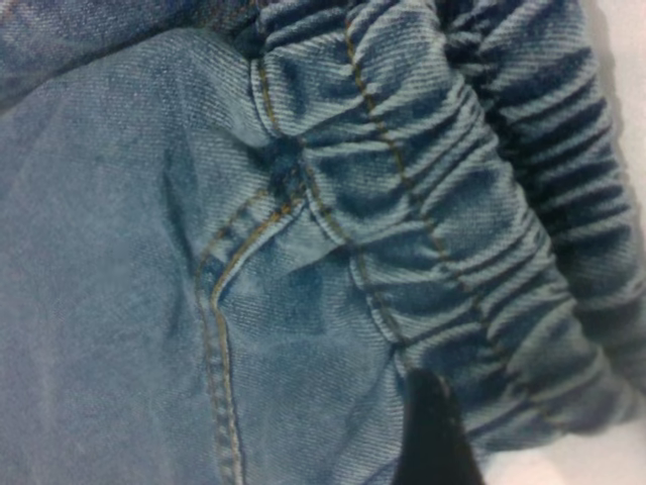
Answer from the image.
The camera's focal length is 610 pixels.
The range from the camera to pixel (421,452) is 9.3 cm.
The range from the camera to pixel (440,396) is 11.1 cm.
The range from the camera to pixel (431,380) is 11.8 cm.
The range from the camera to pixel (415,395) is 11.2 cm.
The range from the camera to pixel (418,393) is 11.3 cm.
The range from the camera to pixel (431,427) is 10.0 cm.
